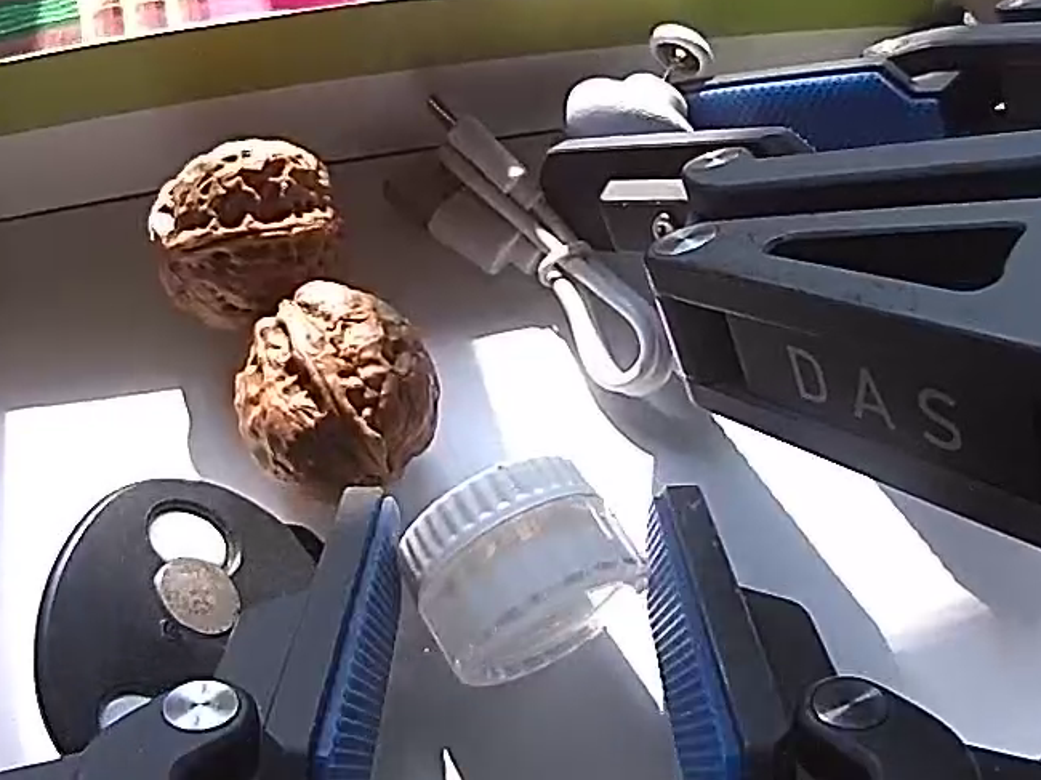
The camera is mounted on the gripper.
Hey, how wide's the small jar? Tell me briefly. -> Around 0.025 m, I'd say.
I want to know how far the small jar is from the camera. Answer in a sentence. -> I'd say 0.110 m.
